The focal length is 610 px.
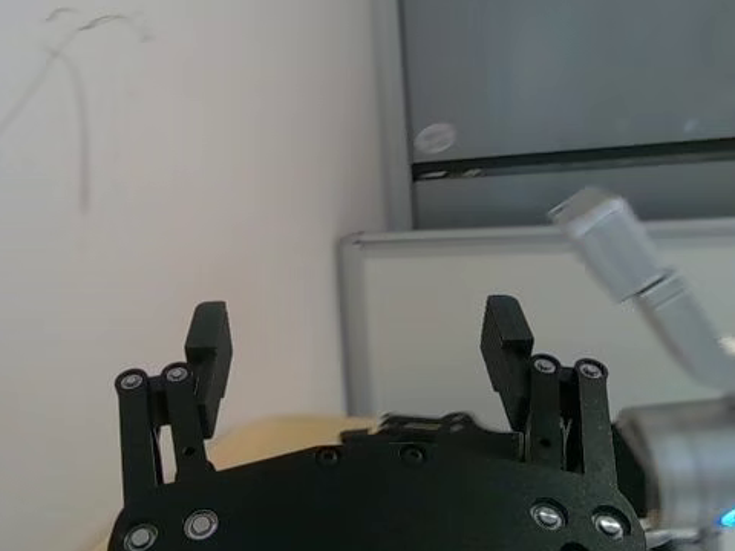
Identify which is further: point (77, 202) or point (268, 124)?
point (268, 124)

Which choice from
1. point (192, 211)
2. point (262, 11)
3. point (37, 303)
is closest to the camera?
point (37, 303)

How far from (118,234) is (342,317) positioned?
1.434ft

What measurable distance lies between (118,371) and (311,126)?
401mm

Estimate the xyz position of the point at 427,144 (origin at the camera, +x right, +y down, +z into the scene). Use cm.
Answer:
(10.1, -22.1, 101.2)

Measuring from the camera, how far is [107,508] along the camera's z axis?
41.5 centimetres

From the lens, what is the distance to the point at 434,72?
0.995 m

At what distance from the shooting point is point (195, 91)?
0.491 m

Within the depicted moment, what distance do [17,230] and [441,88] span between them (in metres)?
0.793

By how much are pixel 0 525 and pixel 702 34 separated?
1008mm

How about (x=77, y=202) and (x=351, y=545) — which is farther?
(x=77, y=202)

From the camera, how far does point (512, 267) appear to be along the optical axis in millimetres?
750

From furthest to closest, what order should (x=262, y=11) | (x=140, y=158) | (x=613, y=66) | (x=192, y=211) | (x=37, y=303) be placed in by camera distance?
(x=613, y=66), (x=262, y=11), (x=192, y=211), (x=140, y=158), (x=37, y=303)

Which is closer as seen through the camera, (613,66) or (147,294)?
(147,294)

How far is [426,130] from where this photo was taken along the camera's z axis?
1010mm

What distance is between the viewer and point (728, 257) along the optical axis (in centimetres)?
70.2

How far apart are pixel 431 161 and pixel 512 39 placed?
232 mm

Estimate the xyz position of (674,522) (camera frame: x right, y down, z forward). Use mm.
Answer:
(142, 114, 291)

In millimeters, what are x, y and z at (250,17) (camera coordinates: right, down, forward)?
(-115, -254, 573)

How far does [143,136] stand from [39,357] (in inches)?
6.82

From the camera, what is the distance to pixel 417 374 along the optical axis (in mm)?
793

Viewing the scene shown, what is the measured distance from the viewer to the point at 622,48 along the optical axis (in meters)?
0.909

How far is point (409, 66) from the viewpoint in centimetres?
100.4
